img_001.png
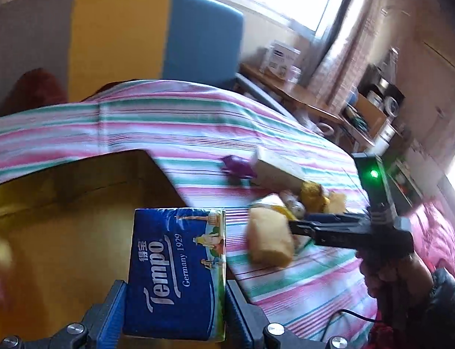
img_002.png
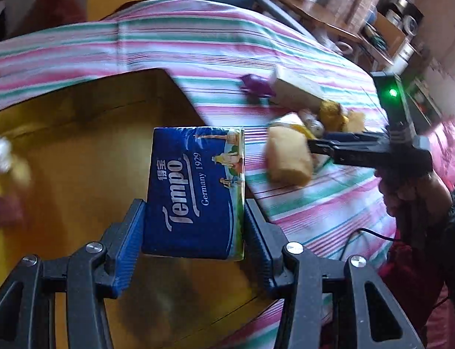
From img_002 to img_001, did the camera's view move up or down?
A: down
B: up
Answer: B: up
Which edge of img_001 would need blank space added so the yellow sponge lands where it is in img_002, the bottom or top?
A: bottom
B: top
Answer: A: bottom
